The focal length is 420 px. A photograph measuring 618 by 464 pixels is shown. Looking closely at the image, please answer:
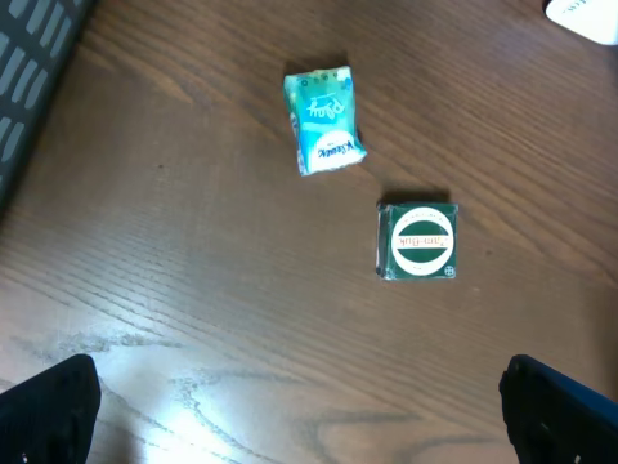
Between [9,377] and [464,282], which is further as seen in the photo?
[464,282]

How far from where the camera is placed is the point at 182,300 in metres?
0.335

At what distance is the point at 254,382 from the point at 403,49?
0.311 m

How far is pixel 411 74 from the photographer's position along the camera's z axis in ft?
1.194

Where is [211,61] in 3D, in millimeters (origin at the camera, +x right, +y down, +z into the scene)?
(-77, -135, 329)

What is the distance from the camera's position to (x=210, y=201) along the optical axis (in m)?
0.335

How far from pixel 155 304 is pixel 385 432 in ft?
0.767

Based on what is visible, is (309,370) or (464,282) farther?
(464,282)

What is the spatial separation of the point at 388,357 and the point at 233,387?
0.138m

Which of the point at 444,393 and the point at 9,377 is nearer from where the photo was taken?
the point at 9,377

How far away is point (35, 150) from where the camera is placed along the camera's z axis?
30.6cm

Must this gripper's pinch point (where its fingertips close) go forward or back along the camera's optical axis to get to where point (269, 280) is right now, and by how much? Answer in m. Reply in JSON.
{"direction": "forward", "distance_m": 0.254}

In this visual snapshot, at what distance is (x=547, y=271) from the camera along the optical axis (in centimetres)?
40.4

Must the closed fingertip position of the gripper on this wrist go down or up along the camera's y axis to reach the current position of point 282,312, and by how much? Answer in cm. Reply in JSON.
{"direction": "down", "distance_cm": 3.4}

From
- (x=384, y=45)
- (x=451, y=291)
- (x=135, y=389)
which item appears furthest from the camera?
(x=451, y=291)

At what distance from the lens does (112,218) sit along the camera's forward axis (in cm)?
32.0

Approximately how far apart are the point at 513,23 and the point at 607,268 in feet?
0.827

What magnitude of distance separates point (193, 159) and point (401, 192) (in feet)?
0.583

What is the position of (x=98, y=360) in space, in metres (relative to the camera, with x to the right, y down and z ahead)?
(-0.167, 0.102, 0.325)

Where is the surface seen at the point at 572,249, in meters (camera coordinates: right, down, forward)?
(0.253, 0.017, 0.408)

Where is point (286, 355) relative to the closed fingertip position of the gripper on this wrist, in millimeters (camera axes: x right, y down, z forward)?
(-16, 71, 261)

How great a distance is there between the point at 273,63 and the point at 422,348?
0.279m

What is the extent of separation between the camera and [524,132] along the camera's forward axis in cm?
39.0

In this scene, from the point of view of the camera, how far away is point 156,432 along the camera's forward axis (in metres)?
0.337

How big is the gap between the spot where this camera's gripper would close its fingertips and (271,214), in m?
0.257

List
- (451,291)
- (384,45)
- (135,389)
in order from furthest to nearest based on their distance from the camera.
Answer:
1. (451,291)
2. (384,45)
3. (135,389)

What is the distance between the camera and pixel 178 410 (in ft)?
1.115
